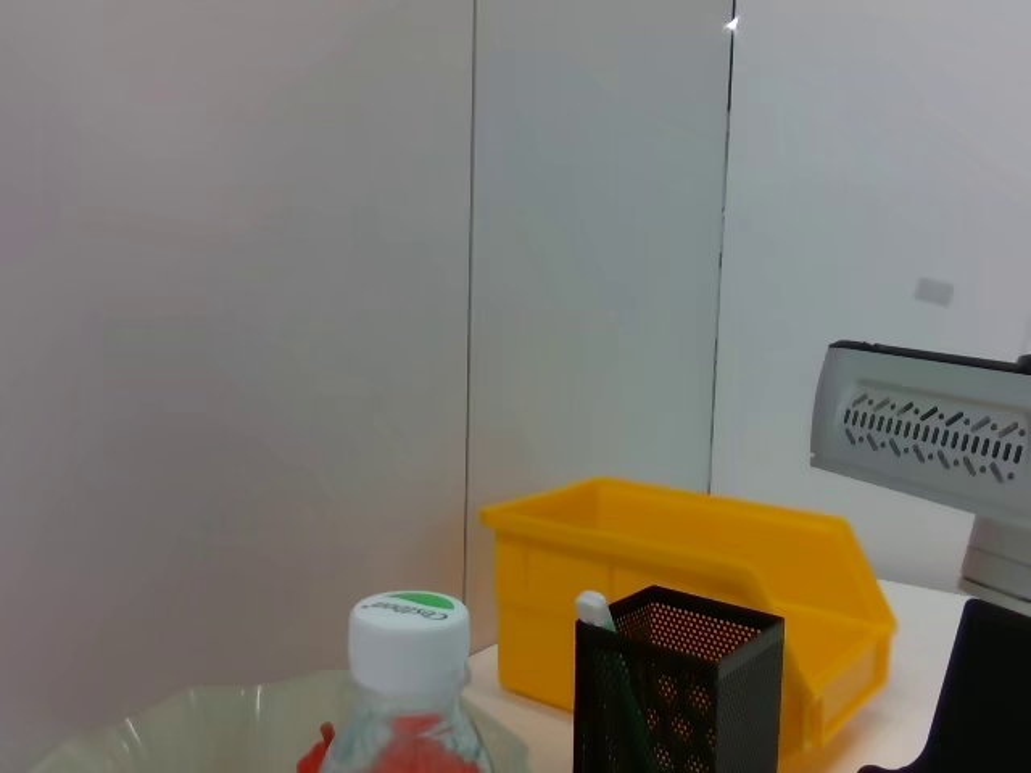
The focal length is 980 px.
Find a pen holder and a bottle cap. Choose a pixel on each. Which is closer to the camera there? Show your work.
Pen holder: pixel (679, 691), depth ≈ 41.9 cm
Bottle cap: pixel (409, 635), depth ≈ 24.1 cm
Depths: 24.1 < 41.9
Closer to the camera: bottle cap
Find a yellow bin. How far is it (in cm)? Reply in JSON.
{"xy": [617, 538], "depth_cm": 55.2}
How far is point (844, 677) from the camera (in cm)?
53.8
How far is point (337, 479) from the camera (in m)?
0.564
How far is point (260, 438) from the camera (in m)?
0.514
